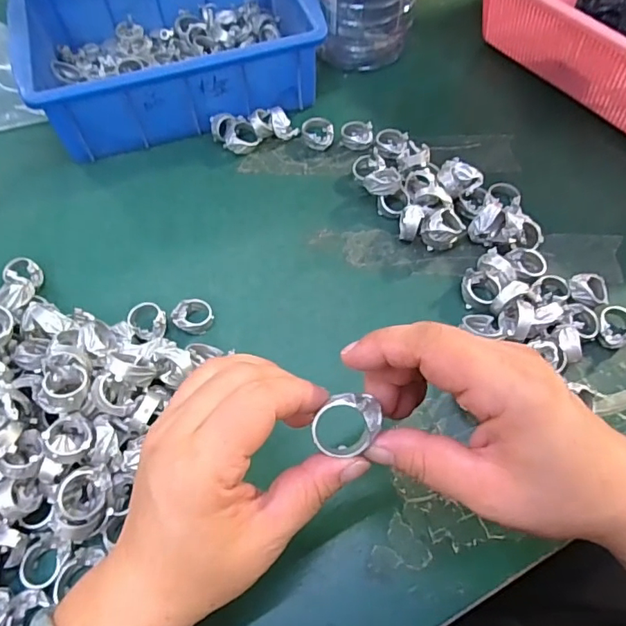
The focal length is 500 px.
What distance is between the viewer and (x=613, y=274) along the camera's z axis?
14.16 inches

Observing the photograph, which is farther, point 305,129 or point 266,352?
point 305,129

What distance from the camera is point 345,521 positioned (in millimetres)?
285

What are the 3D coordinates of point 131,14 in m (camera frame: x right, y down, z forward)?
(-0.177, -0.291, 0.486)

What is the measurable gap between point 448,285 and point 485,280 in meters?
0.026

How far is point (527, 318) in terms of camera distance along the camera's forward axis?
316 mm

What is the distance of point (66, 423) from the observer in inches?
11.01

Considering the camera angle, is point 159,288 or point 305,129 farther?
point 305,129

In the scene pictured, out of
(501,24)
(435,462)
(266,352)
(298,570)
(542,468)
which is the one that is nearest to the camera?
(542,468)

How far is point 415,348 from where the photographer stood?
0.194 meters

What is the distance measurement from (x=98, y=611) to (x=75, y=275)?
24.8 cm

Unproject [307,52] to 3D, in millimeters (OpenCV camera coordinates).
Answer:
(-4, -214, 409)

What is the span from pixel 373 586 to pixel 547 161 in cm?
35.0

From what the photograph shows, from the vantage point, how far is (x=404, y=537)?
0.279m

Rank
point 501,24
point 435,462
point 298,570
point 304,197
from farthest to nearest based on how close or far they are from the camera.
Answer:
point 501,24 > point 304,197 > point 298,570 > point 435,462

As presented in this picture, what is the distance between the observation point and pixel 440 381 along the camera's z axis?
19.3cm

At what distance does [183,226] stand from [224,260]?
0.050 metres

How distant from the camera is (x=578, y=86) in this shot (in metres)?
0.425

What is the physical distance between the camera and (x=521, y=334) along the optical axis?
31.8cm

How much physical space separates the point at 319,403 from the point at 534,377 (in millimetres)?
86

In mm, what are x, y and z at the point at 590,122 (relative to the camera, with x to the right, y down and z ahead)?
(240, -164, 431)

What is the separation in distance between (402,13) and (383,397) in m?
0.396

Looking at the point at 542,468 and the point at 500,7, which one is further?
the point at 500,7
